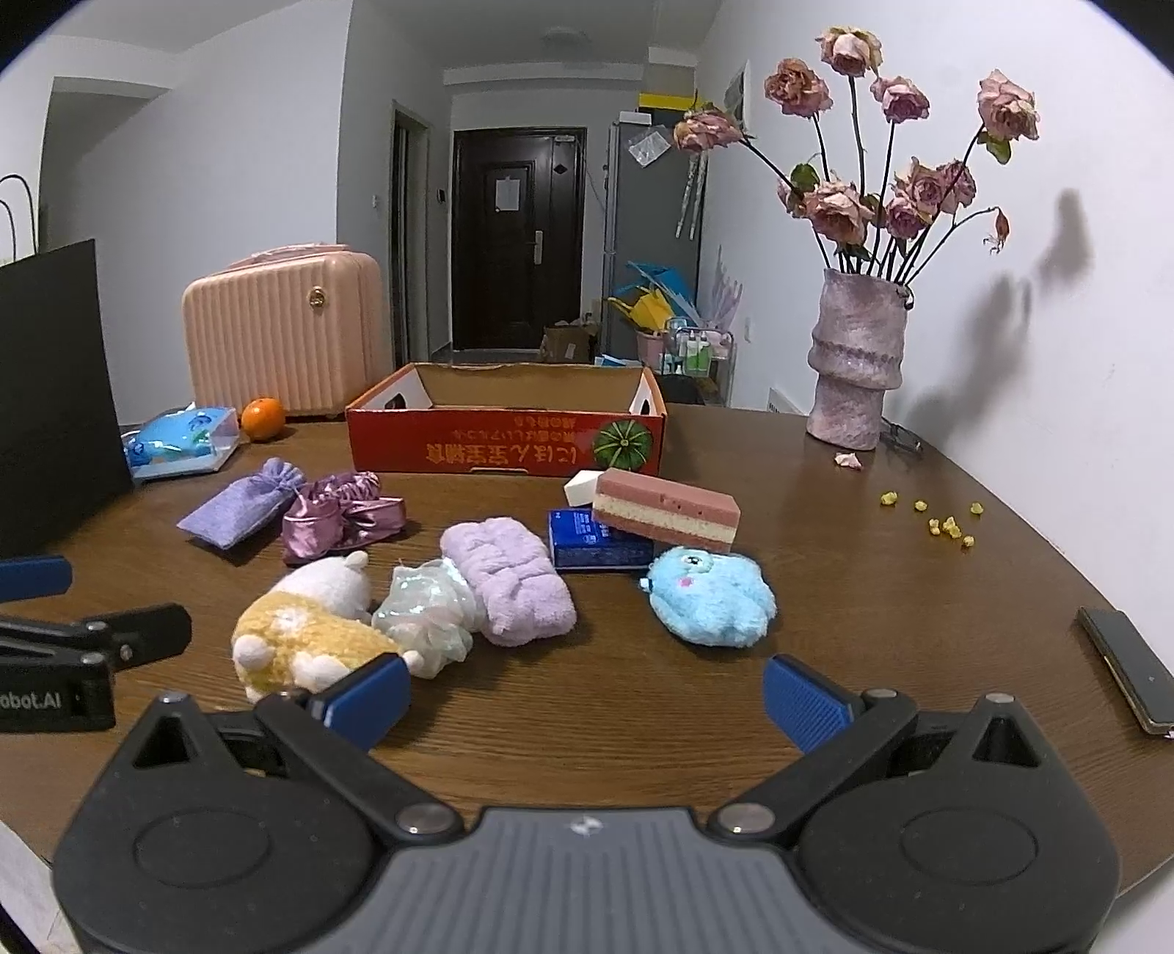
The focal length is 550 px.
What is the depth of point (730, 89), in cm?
184.5
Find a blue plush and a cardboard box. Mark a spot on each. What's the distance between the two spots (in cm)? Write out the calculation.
Blue plush: pixel (711, 597), depth ≈ 32.9 cm
Cardboard box: pixel (434, 419), depth ≈ 52.6 cm
Gap across the image ≈ 27.6 cm
Depth gap = 52.6 − 32.9 = 19.7 cm
Total distance = √(gap across the image² + depth gap²) = √(27.6² + 19.7²) = 33.9 cm
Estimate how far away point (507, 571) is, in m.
0.337
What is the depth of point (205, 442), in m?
0.534
